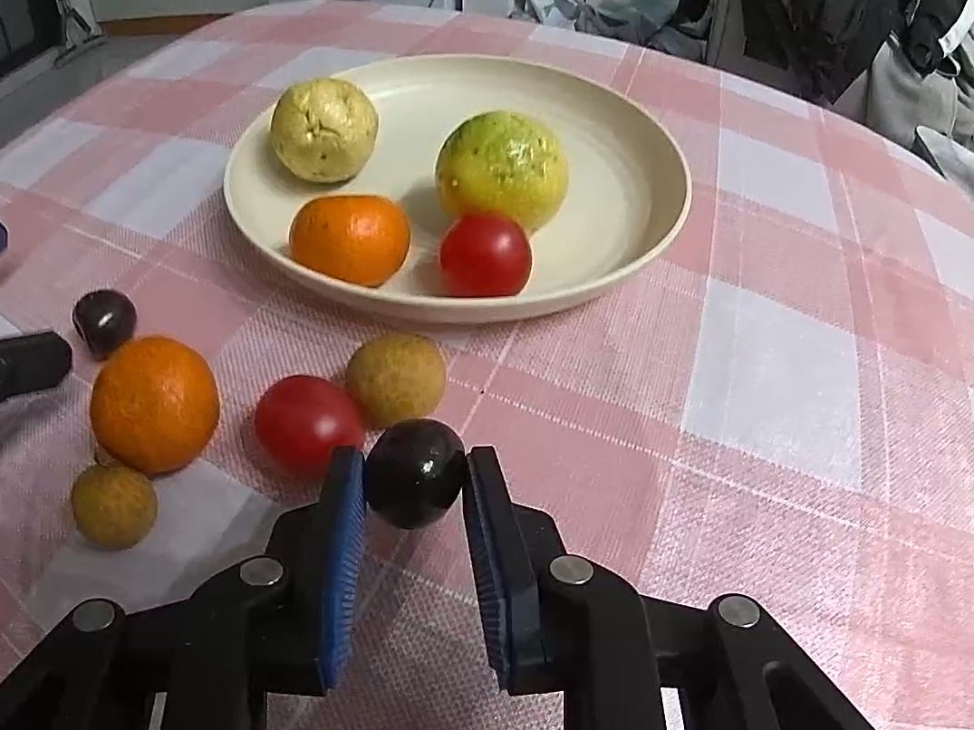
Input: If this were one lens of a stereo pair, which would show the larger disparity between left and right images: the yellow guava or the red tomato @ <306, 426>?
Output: the red tomato
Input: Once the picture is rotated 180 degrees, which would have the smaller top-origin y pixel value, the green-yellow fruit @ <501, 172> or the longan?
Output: the longan
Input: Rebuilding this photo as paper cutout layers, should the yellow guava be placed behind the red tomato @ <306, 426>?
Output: yes
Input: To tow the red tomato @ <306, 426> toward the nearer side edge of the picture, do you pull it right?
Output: no
